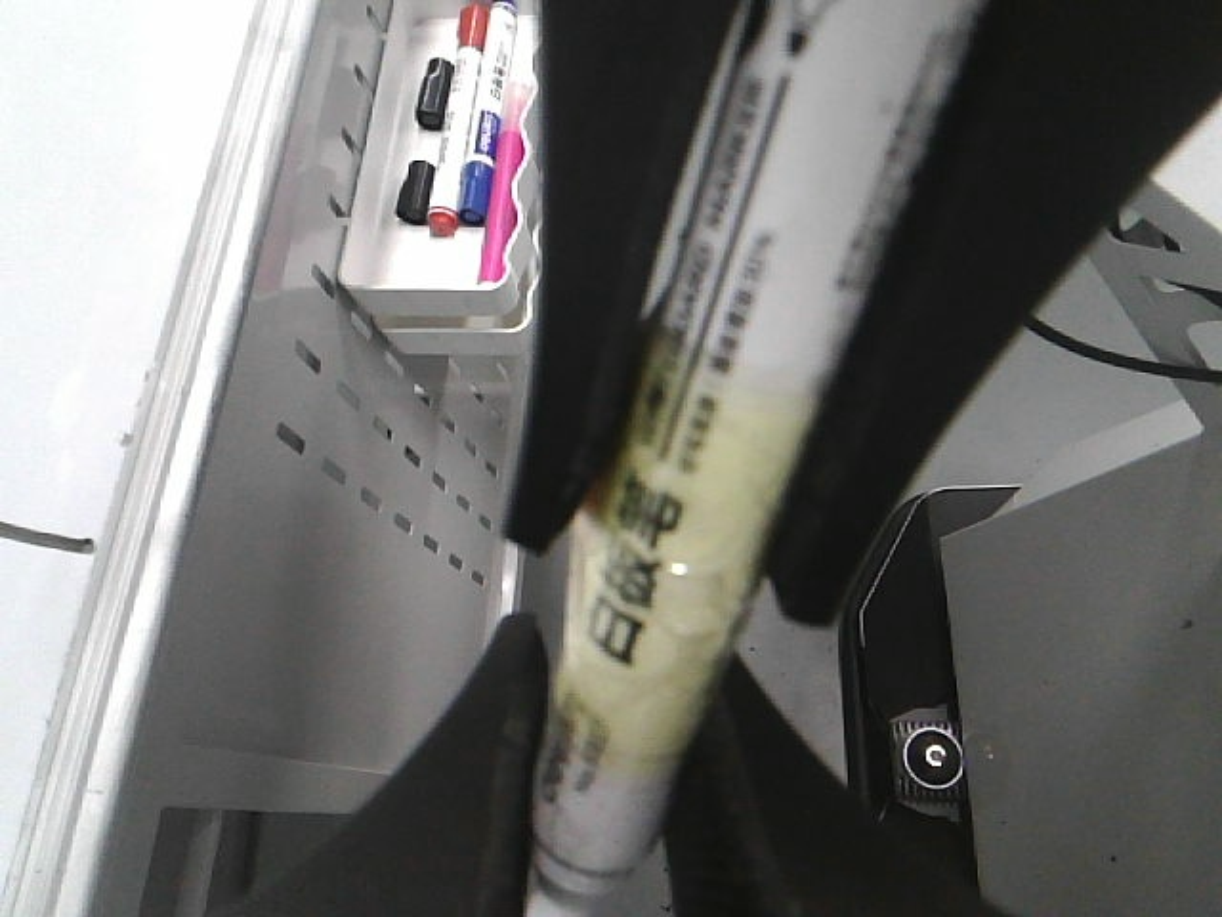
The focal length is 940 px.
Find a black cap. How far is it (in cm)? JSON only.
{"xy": [417, 186], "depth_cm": 48.6}
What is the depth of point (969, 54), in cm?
6.9
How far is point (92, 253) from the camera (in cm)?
27.1
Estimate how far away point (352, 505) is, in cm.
46.0
